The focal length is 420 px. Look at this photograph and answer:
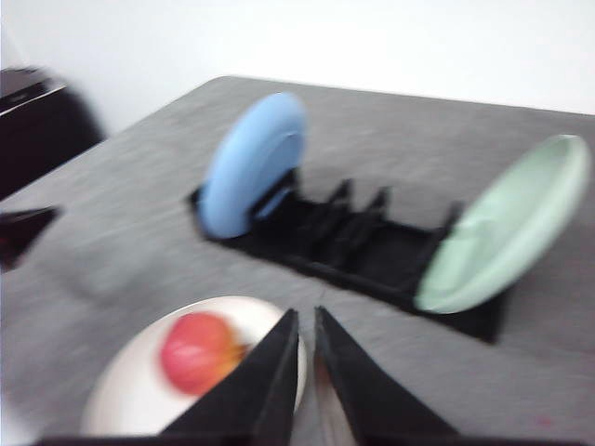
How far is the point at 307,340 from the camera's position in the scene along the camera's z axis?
0.444 meters

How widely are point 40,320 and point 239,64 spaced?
2.474 ft

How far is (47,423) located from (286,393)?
441mm

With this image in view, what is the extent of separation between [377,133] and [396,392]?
69.8cm

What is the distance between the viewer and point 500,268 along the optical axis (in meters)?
0.313

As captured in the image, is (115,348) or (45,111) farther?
(45,111)

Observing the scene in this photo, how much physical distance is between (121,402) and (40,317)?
0.211m

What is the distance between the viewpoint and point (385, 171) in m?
0.654

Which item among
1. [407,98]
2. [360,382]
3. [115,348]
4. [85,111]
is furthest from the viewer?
[85,111]

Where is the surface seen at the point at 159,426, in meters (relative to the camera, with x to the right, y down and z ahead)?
(-0.136, 0.191, 0.393)

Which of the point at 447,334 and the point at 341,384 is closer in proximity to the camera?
the point at 341,384

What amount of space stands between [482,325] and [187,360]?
277mm

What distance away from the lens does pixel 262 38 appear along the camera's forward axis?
96.7 cm

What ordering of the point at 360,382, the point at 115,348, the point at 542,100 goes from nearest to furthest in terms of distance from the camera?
the point at 360,382, the point at 115,348, the point at 542,100

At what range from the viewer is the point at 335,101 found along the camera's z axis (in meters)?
0.866

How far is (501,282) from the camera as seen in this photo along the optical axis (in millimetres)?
322

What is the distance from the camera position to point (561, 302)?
42.9 centimetres

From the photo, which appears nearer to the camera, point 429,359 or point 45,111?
point 429,359

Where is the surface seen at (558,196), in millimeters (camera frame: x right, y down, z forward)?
(182, -18, 305)

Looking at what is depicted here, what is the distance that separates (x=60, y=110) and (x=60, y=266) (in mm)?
1242

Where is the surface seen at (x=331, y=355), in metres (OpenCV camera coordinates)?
(0.006, 0.031, 0.097)

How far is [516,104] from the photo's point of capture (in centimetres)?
73.5

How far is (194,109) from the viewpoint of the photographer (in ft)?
3.155
